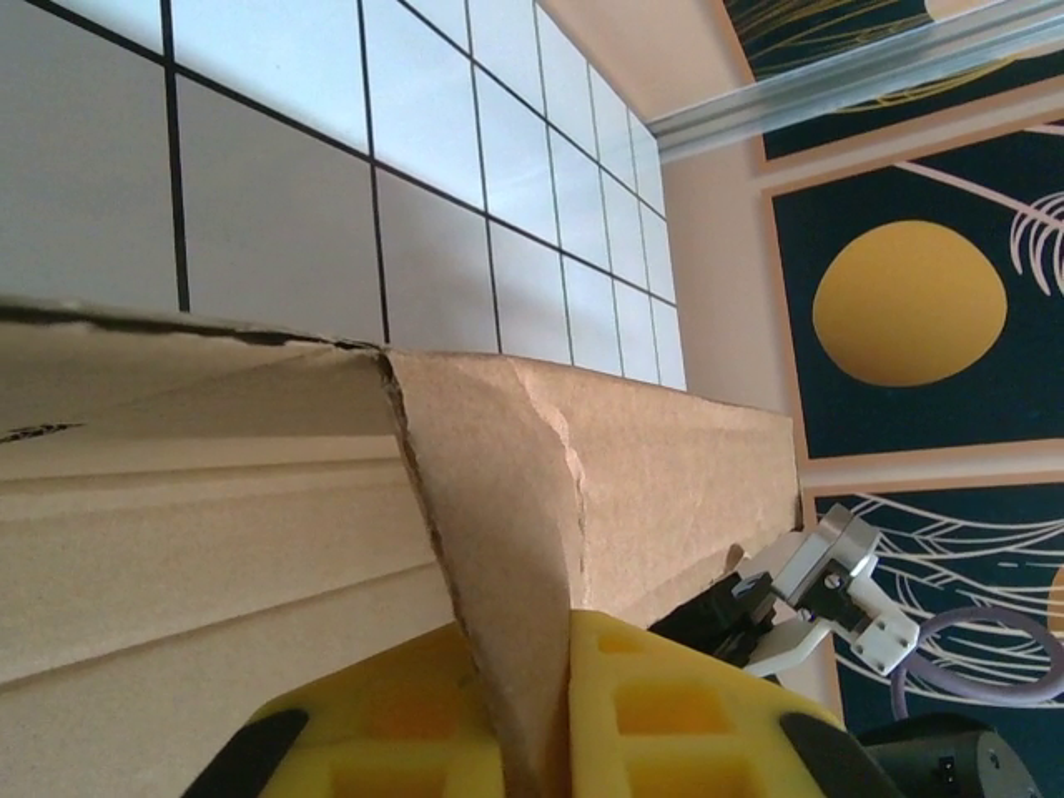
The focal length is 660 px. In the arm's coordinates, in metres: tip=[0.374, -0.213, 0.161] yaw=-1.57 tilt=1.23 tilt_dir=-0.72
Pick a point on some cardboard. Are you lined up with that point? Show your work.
Cardboard: pixel (223, 491)
Going straight down, the gripper lands at: (7, 632)
Error right in the picture ≈ 0.053 m
Error up in the picture ≈ 0.045 m
Picture right, in the arm's axes = (cos(yaw), sin(yaw)) = (cos(-1.57), sin(-1.57)) = (0.001, -1.000)
Picture up, in the arm's axes = (-sin(yaw), cos(yaw)) = (1.000, 0.001)
Move = error right × picture right + error up × picture up = 0.053 × (0.001, -1.000) + 0.045 × (1.000, 0.001) = (0.045, -0.053) m
Goal = tip + move = (0.374, -0.213) + (0.045, -0.053) = (0.419, -0.266) m
Length of the move = √(0.045² + (-0.053)²) = 0.070 m
Lined up (within 0.02 m)? 0.070 ≥ 0.02, so no
